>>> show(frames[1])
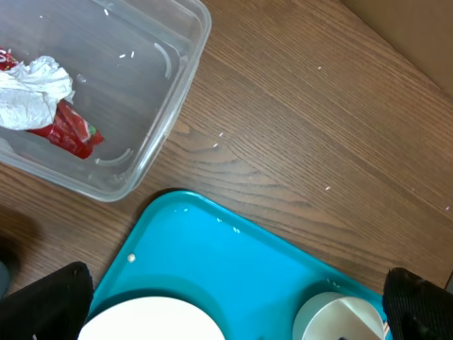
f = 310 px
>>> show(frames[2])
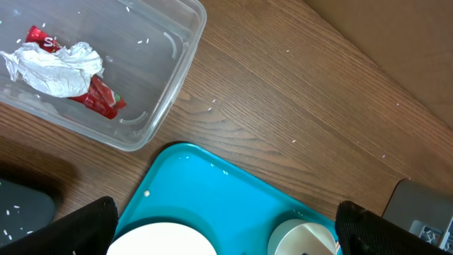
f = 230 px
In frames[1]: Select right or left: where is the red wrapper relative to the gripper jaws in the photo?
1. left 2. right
1.
